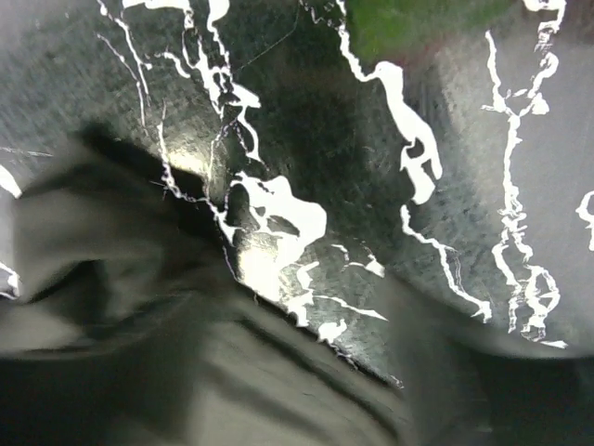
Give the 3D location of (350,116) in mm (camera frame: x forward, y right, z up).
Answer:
(123, 17, 37)

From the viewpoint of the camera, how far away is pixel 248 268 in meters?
0.15

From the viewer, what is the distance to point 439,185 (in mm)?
134

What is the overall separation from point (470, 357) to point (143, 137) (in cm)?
11.9

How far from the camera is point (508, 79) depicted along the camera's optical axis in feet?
0.38

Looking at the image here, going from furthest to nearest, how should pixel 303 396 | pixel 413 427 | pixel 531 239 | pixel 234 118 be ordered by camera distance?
1. pixel 303 396
2. pixel 531 239
3. pixel 234 118
4. pixel 413 427

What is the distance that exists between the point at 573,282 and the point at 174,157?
0.17 m

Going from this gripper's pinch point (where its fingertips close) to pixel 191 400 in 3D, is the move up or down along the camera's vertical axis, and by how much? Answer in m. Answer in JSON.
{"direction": "down", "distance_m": 0.032}

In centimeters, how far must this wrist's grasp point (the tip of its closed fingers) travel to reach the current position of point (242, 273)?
2.3

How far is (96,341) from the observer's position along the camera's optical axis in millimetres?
76

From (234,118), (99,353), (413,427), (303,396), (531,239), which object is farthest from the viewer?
(303,396)

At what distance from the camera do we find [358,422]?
19.4cm

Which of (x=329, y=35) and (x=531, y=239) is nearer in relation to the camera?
(x=329, y=35)

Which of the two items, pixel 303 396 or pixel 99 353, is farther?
pixel 303 396

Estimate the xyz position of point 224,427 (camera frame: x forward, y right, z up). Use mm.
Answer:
(200, -42, -111)

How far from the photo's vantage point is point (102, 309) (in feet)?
0.48

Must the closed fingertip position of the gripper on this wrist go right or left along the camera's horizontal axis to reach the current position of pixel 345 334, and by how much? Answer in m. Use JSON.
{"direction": "right", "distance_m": 0.023}

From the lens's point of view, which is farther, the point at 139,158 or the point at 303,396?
the point at 303,396

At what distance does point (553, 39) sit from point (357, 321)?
0.413 feet

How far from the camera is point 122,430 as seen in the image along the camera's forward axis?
6.9cm

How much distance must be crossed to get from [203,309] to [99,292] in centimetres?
5.5

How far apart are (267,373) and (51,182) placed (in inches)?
4.96

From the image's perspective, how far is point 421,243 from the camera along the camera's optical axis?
146mm

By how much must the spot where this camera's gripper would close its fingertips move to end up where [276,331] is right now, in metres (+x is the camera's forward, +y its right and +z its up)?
(0.018, -0.010, -0.028)

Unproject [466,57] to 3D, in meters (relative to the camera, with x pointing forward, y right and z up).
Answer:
(0.114, 0.052, 0.054)

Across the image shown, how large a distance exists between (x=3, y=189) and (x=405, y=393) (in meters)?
0.16

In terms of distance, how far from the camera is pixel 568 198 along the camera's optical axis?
0.445 ft
